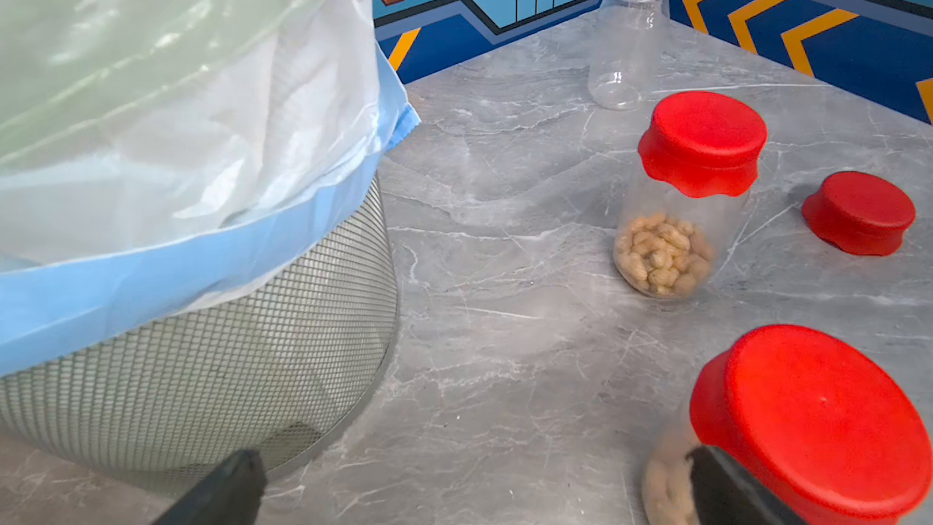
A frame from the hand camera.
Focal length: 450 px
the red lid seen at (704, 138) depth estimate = 26.2 cm.
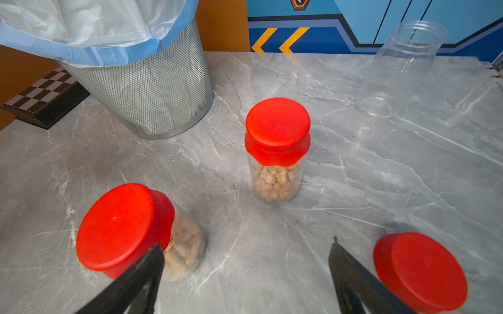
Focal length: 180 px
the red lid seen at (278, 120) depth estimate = 17.6 cm.
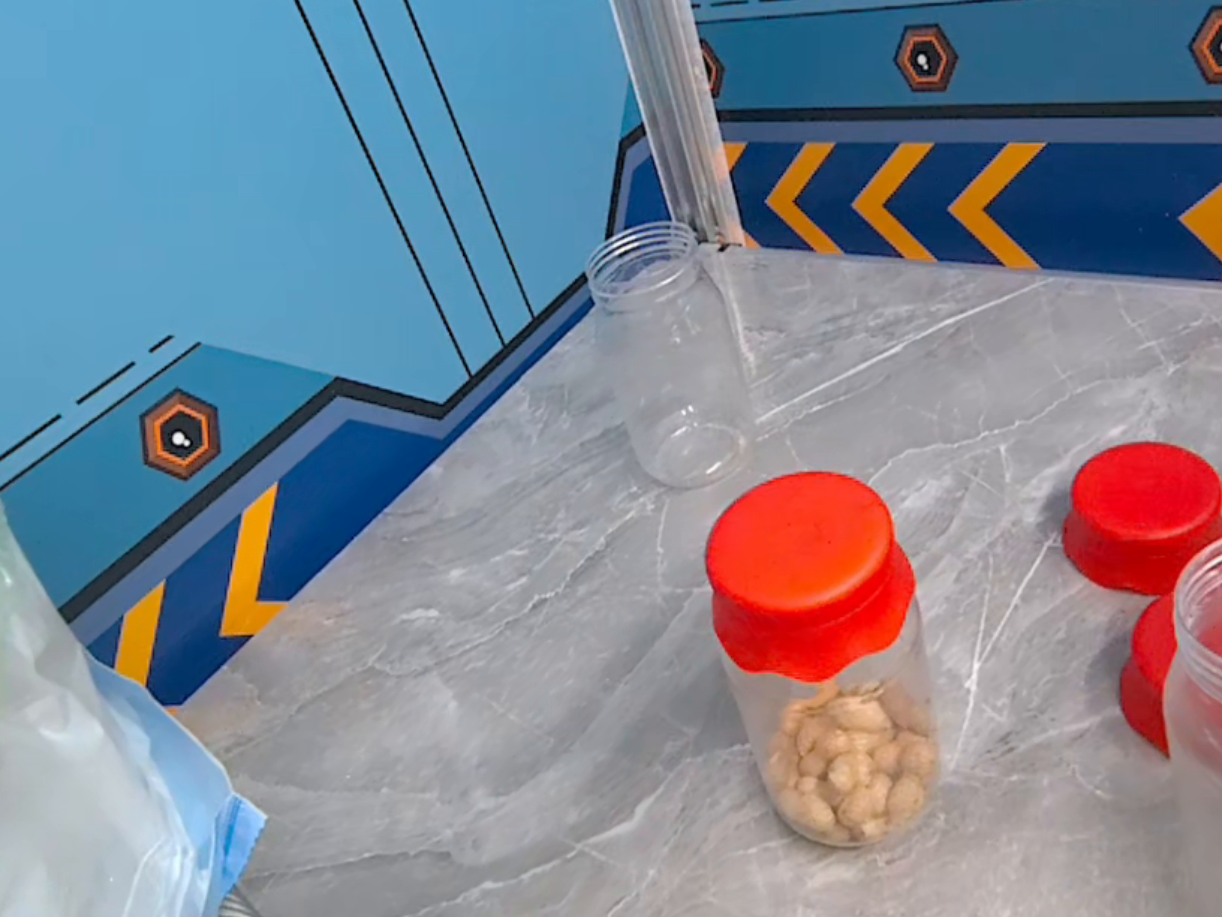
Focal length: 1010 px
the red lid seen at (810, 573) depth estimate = 32.6 cm.
